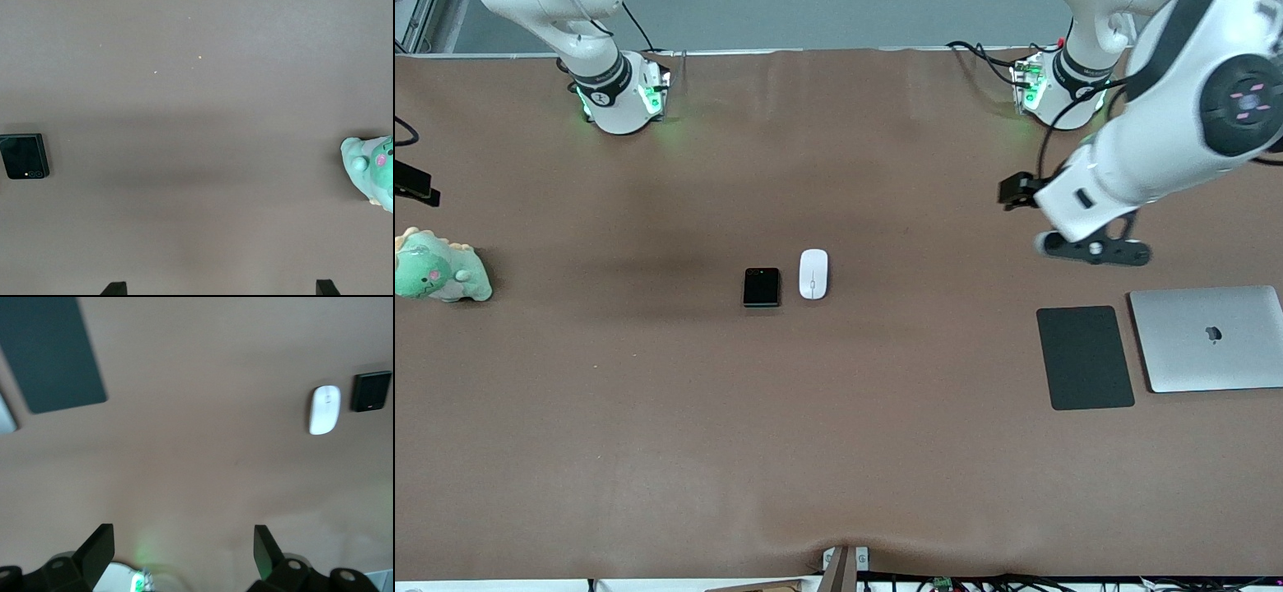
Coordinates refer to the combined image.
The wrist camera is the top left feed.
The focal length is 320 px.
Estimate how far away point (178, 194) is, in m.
0.612
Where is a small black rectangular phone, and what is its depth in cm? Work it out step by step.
Position in the image: (22, 156)
Edges: (21, 133), (24, 178)
Size in the image = sqrt((24 - 21)^2 + (178 - 133)^2) = 45 px
Physical size ≈ 8.4 cm
Distance = focal length * physical size / size in the image = 320 * 8.4 / 45 = 59.7 cm
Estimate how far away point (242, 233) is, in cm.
63.9
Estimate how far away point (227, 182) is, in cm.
60.4
